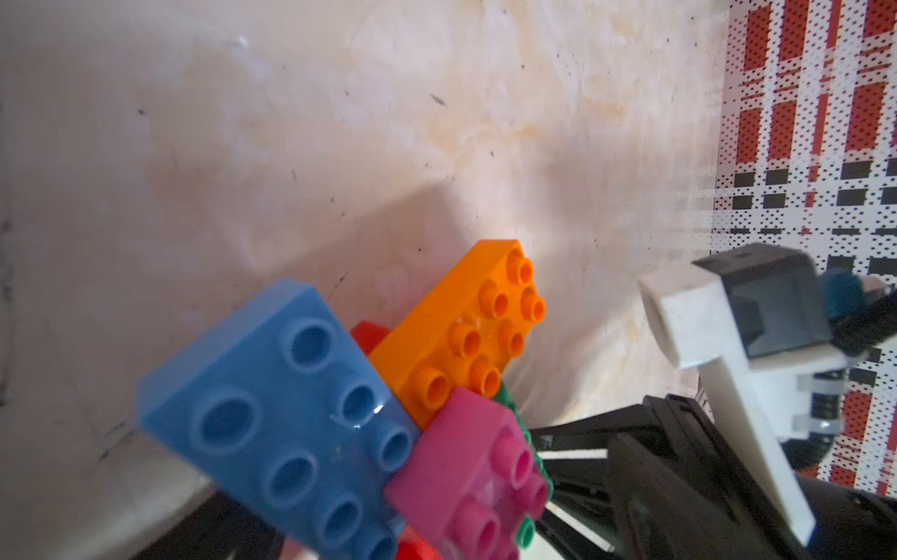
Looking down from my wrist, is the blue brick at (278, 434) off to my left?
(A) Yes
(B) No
(A)
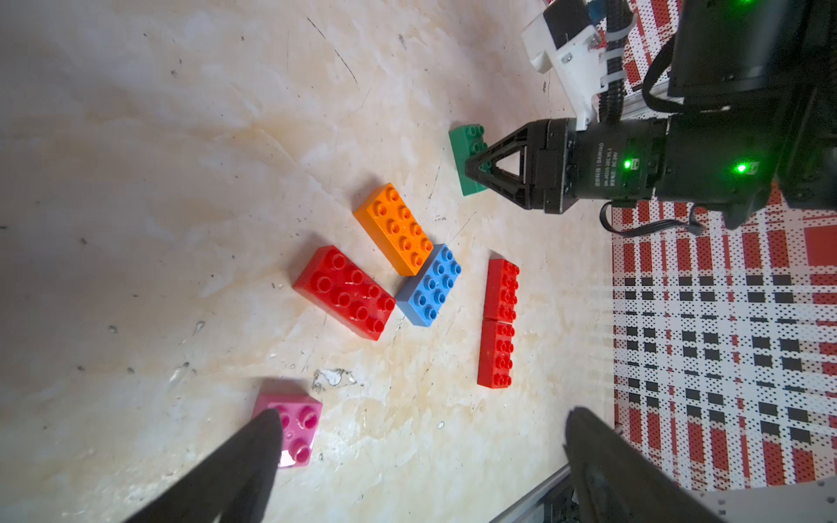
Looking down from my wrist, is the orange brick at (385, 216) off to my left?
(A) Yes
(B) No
(A)
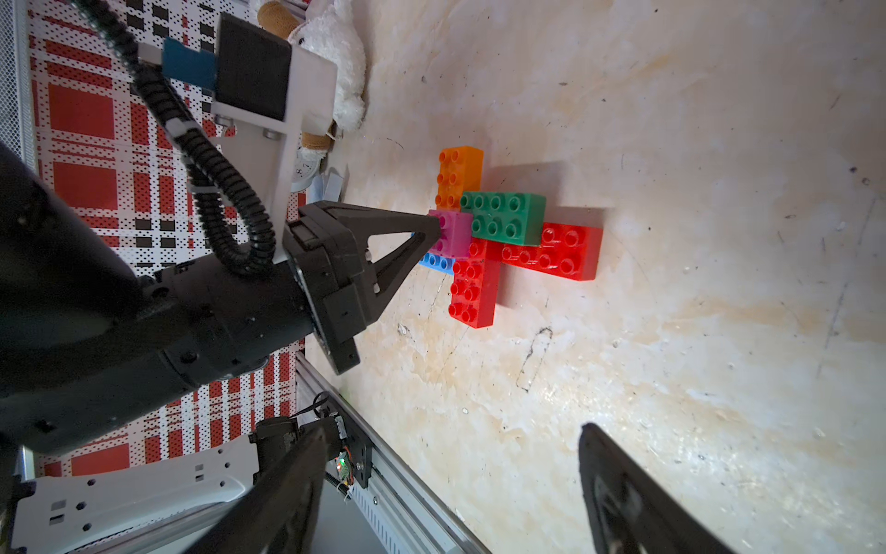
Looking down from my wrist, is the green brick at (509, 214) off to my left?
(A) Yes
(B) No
(B)
